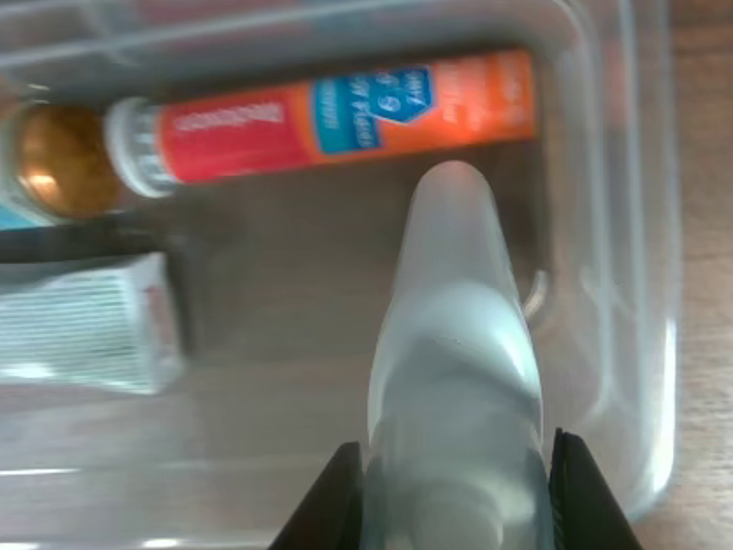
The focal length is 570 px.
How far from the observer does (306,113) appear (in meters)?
0.183

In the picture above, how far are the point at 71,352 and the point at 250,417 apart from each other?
7.4 centimetres

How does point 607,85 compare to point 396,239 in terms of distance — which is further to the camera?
point 396,239

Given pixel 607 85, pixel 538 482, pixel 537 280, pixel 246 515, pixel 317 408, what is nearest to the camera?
pixel 538 482

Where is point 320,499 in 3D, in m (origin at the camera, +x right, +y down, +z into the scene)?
(-0.006, 0.028, 0.073)

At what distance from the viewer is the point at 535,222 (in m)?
0.208

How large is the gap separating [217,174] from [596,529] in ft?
0.559

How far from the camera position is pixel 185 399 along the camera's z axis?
25.7 centimetres

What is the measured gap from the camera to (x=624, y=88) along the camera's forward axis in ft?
0.627

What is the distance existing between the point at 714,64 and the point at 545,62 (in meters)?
0.058

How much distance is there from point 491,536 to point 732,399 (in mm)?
188

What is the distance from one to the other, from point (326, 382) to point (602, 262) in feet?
0.396

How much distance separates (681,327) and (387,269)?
0.377ft

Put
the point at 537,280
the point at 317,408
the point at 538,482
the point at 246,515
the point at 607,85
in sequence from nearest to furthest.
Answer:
the point at 538,482, the point at 607,85, the point at 537,280, the point at 317,408, the point at 246,515

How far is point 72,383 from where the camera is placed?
227 millimetres

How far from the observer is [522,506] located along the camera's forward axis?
69 mm

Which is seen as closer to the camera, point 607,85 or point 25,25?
point 607,85

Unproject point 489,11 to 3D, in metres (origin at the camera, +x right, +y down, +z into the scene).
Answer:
(0.043, -0.093, 0.194)

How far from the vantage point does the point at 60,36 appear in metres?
0.229

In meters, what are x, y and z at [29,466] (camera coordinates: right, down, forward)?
(-0.156, 0.089, 0.283)

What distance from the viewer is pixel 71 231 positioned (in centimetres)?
24.6

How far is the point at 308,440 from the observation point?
0.819ft

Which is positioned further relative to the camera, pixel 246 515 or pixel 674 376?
pixel 246 515
